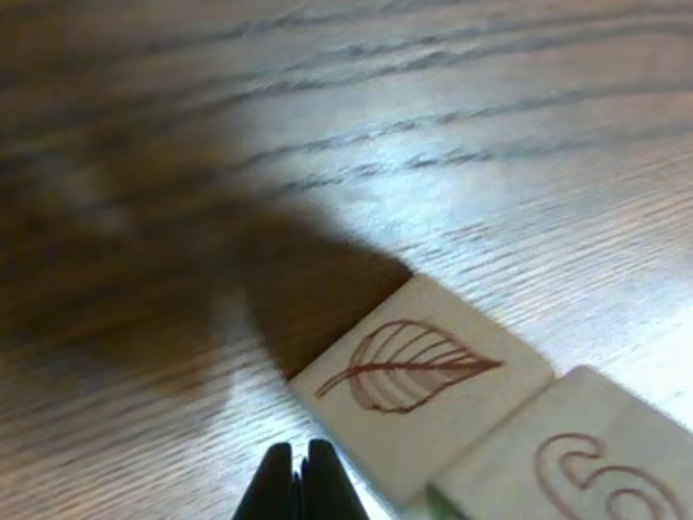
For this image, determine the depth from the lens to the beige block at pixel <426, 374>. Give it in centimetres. The beige block at pixel <426, 374> sits about 9.4 centimetres away.
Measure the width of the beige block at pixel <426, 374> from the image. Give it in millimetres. That'd be about 30 millimetres.
